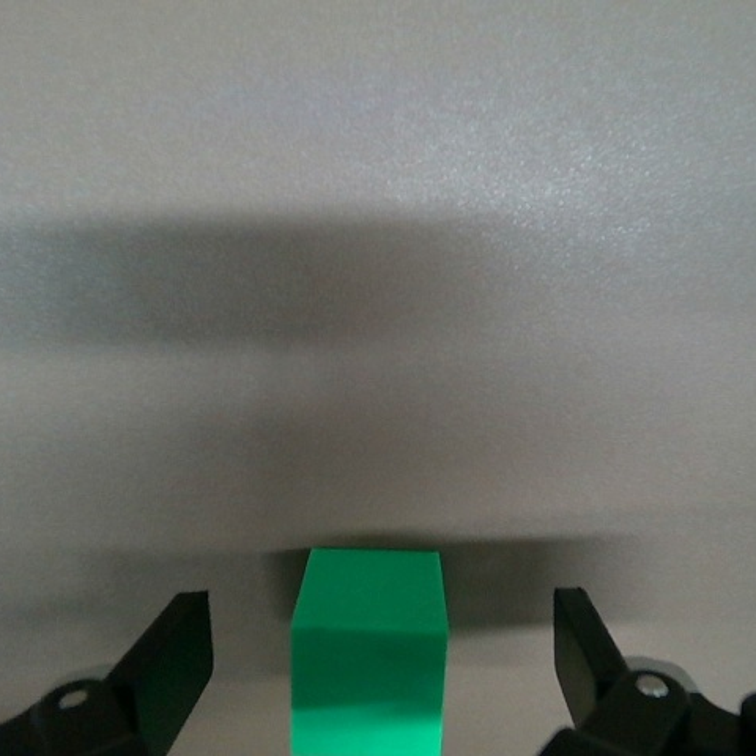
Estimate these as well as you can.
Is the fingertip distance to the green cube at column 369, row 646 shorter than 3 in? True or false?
True

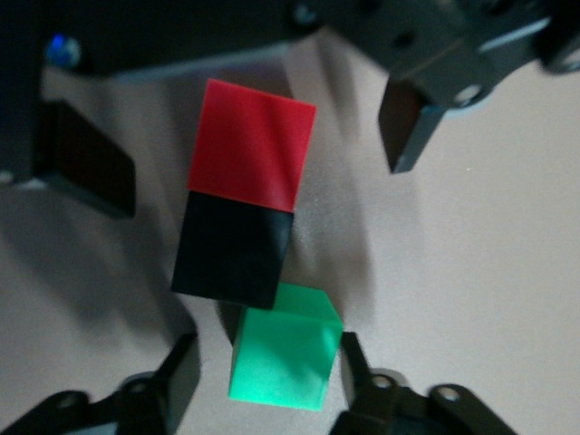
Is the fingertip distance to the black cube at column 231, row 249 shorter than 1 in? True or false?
False

